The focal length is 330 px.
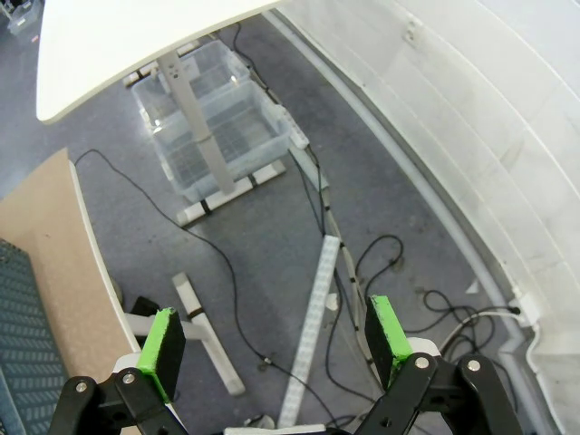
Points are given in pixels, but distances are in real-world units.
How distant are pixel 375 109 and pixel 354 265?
0.725 meters

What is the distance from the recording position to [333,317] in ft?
3.882

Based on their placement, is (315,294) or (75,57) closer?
(75,57)

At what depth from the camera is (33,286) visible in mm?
364

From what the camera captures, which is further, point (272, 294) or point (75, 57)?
point (272, 294)

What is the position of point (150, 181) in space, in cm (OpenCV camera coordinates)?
(-63.7, -20.2, 142.6)

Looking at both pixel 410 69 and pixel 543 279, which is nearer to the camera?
pixel 543 279

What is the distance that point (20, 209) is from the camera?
1.379 ft

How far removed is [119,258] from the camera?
1313 mm

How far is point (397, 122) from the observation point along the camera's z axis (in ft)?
4.379

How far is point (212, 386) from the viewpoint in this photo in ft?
3.680

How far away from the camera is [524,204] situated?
33.64 inches

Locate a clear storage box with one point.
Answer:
(213, 136)

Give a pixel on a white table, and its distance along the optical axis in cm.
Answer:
(137, 37), 53.9 cm

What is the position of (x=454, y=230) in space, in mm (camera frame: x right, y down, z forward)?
(680, 21, 1244)

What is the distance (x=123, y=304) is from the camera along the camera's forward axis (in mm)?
1244

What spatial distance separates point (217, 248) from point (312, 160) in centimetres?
53.9

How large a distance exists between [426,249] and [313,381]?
26.43 inches

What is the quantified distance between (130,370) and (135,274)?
4.424 ft
